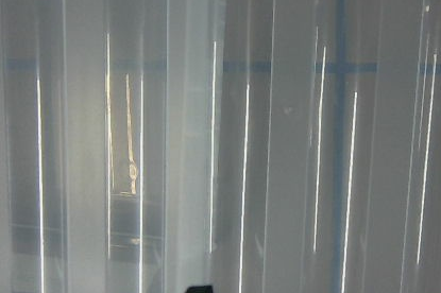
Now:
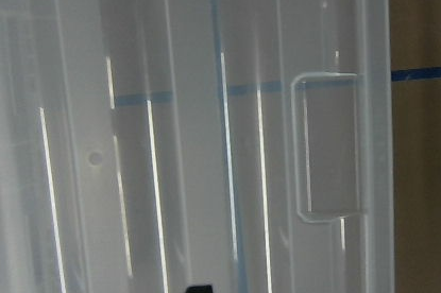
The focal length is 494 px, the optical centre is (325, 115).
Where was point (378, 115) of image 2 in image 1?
out of view
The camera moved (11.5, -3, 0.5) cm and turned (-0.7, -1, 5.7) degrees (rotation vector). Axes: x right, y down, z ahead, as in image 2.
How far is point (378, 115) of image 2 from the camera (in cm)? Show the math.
In image 1: out of view, so can't triangulate
Depth ~ 26.8 cm
